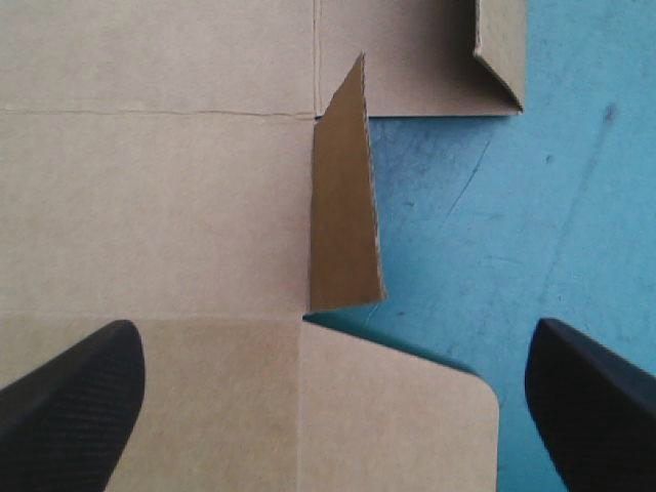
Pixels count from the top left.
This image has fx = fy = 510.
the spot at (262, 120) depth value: 0.260m
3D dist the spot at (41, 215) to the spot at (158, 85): 0.088m
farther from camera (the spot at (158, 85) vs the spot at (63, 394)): the spot at (158, 85)
